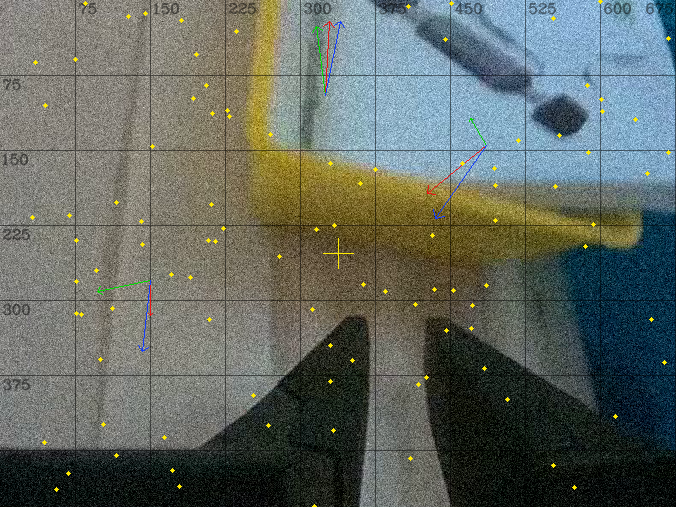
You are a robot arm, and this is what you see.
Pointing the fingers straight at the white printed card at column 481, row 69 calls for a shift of 30mm right and 46mm up.
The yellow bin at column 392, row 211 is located 55mm from the end effector's fingertips.
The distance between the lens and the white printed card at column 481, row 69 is 166mm.
